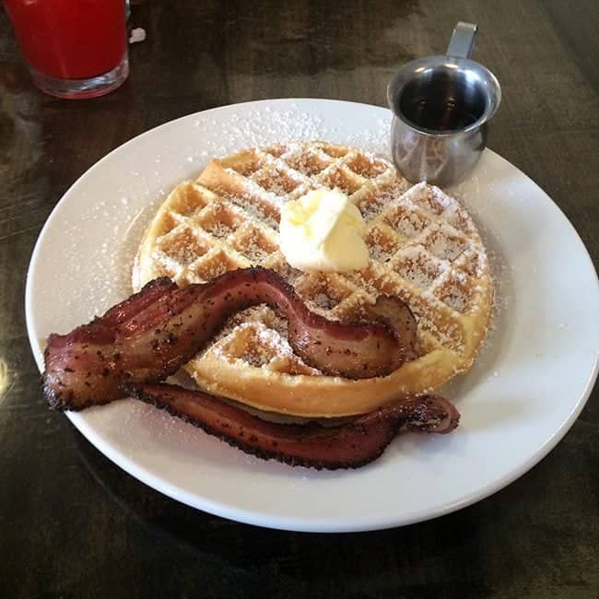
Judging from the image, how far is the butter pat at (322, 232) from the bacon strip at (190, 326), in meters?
0.081 meters
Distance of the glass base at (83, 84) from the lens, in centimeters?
71.7 centimeters
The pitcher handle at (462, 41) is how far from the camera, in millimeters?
620 millimeters
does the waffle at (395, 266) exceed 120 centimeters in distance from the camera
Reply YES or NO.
NO
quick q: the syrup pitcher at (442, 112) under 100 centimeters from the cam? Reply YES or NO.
YES
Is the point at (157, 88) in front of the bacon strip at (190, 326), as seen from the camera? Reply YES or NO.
NO
